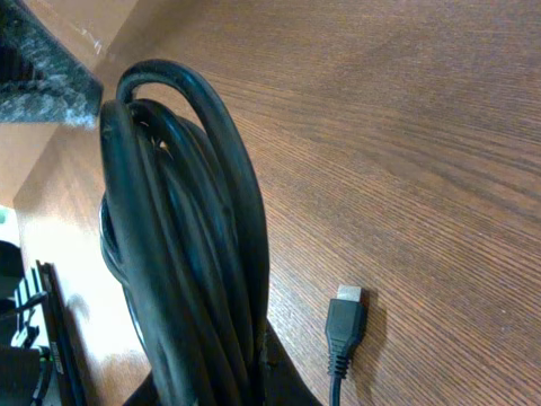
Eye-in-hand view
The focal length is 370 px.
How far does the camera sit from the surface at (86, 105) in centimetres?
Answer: 13.3 centimetres
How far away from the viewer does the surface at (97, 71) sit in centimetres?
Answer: 74.3 centimetres
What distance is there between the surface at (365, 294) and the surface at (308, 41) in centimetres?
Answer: 24.7 centimetres
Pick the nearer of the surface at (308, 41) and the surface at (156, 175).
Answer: the surface at (156, 175)
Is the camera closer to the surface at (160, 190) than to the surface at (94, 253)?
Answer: yep
